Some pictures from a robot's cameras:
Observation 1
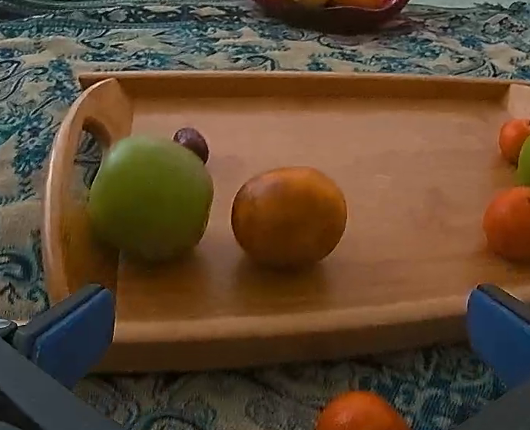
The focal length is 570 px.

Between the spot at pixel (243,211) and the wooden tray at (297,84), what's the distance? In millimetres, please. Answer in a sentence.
They're about 202 mm apart.
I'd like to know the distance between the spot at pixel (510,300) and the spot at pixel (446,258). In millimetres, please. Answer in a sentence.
The distance is about 173 mm.
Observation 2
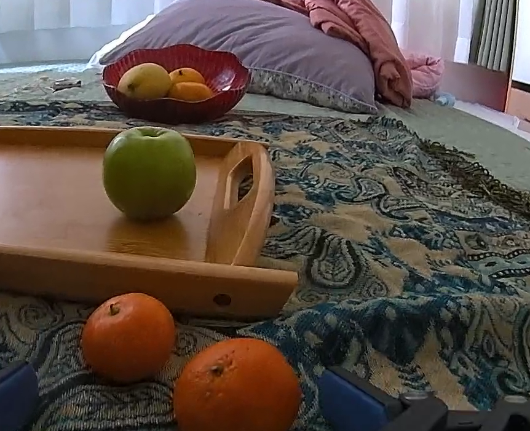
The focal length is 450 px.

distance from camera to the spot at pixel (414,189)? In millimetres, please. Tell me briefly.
406 mm or so.
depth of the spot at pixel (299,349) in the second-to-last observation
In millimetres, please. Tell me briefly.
Estimated at 225 mm.
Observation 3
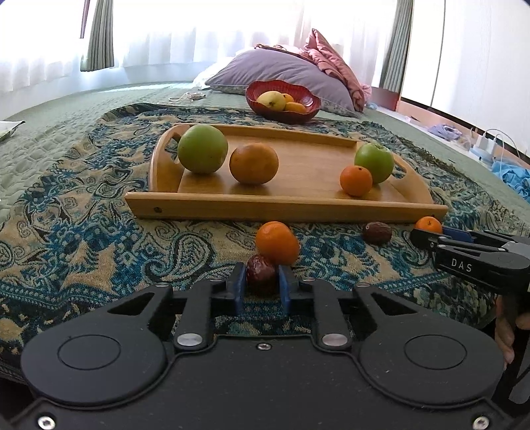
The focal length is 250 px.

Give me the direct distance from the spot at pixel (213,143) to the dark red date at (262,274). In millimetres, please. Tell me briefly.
About 160 mm apart.
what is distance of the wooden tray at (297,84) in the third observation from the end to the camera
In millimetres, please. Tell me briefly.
About 424 mm from the camera.
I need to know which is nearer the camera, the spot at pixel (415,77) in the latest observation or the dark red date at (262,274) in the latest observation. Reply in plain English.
The dark red date at (262,274) in the latest observation, by the look of it.
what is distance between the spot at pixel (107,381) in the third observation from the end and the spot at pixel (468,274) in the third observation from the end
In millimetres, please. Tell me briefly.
roughly 180 mm
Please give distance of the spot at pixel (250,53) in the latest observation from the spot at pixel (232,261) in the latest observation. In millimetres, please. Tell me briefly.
About 1175 mm.
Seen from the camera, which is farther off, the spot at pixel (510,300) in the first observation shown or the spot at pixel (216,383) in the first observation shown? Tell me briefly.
the spot at pixel (216,383) in the first observation shown
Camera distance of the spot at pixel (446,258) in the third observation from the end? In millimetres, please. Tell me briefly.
Approximately 288 mm.
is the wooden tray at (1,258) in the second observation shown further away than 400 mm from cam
No.
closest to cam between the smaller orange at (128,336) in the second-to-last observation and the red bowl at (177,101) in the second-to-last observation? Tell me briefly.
The smaller orange, it seems.
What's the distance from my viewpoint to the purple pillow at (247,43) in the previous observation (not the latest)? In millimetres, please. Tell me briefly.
997 mm or so.
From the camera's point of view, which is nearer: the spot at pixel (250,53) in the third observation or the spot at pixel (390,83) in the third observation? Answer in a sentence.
That's the spot at pixel (250,53) in the third observation.
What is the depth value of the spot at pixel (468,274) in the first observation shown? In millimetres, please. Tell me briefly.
Close to 278 mm.
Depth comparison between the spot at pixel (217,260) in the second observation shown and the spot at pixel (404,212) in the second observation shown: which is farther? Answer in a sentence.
The spot at pixel (404,212) in the second observation shown is the more distant one.
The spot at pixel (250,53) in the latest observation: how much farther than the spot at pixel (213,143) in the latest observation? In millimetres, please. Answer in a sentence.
The spot at pixel (250,53) in the latest observation is farther by 782 mm.
